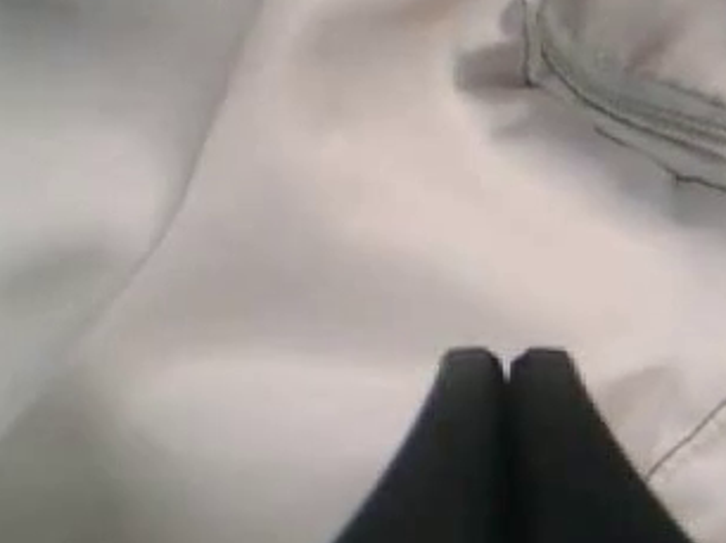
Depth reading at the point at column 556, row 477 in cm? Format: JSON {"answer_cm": 9.1}
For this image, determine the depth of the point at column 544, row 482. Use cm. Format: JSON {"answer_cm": 9.0}
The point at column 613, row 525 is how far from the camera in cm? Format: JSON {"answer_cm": 8.4}
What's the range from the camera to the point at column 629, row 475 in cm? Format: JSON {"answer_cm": 9.2}
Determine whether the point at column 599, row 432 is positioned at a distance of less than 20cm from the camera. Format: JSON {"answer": true}
